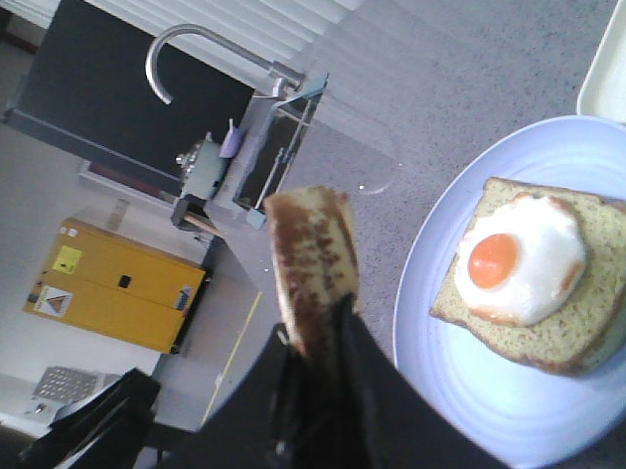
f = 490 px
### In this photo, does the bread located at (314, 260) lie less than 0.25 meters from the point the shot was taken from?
yes

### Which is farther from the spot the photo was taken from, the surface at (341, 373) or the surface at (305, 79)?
the surface at (305, 79)

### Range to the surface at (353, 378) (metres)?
0.087 meters

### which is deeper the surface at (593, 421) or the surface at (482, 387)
the surface at (482, 387)

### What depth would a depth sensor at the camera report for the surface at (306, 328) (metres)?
0.099 meters

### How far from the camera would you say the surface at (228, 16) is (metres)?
1.415 meters

